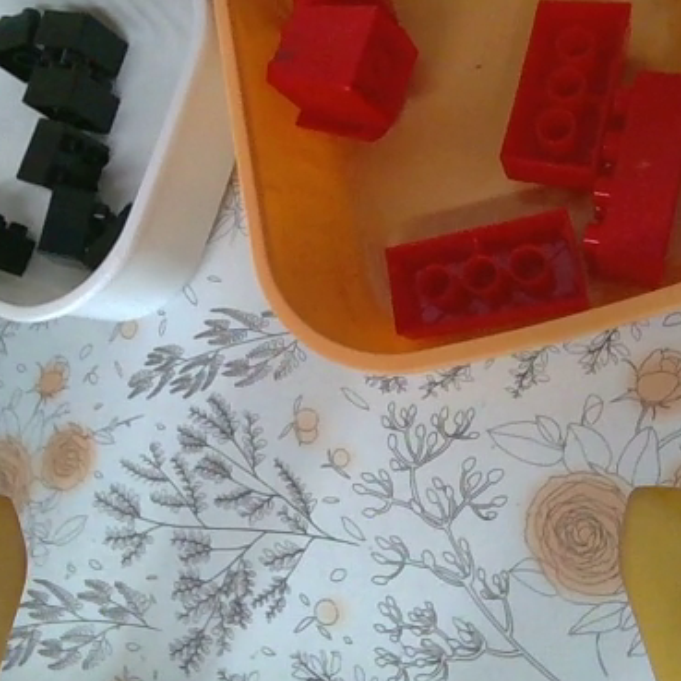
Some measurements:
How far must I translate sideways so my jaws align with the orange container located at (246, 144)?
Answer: left: 2.3 cm
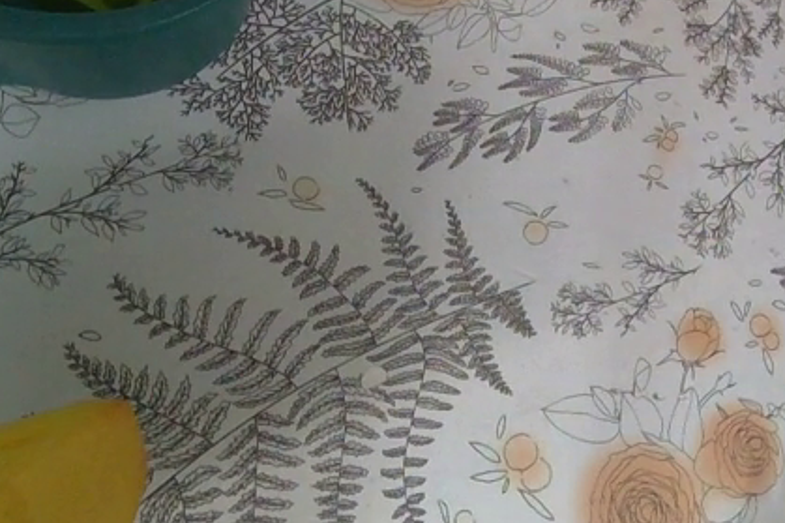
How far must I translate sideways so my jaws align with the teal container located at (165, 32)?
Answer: left: 7.3 cm
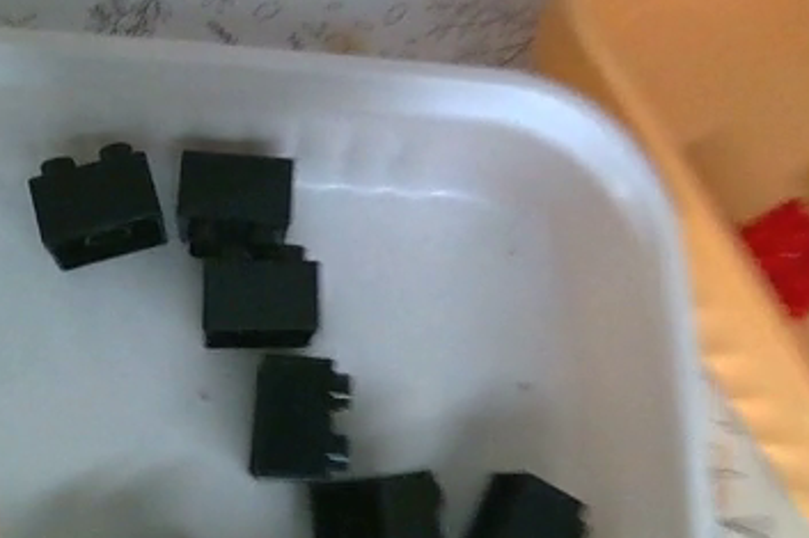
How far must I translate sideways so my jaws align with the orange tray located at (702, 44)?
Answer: right: 10.6 cm
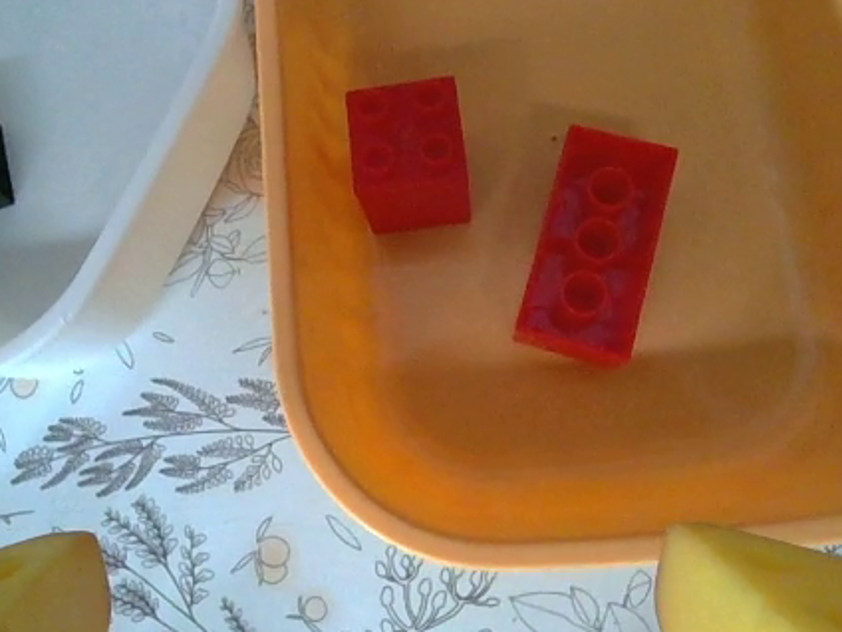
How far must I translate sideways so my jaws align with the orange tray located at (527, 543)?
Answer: right: 3.2 cm
